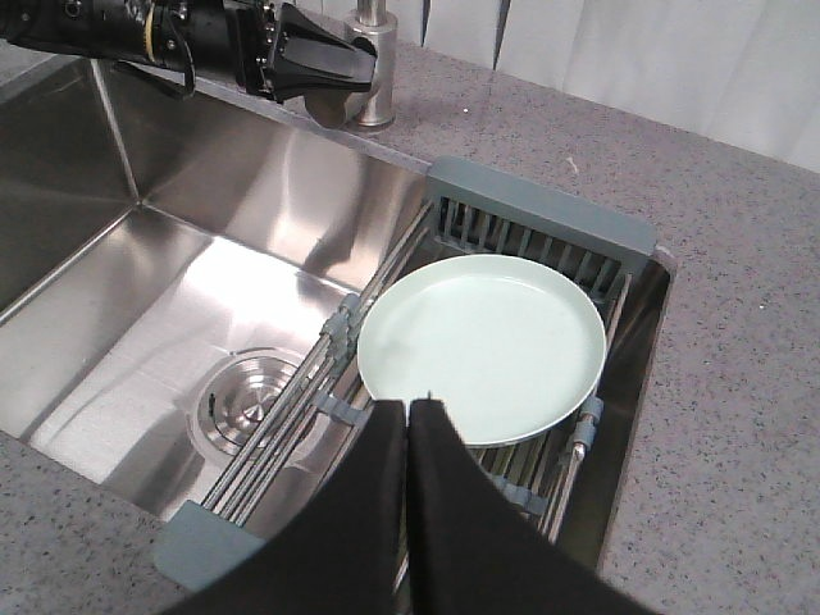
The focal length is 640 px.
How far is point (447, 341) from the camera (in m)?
0.493
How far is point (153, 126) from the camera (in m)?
0.661
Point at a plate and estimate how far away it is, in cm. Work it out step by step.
Location: (488, 333)
Endpoints: (383, 294), (586, 395)
Span in the image = sqrt((586 - 383)**2 + (395 - 294)**2) = 227 px
Physical span ~ 17.5 cm
Distance from the camera = focal length * physical span / span in the image = 640 * 17.5 / 227 = 49.3 cm
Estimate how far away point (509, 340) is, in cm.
48.6
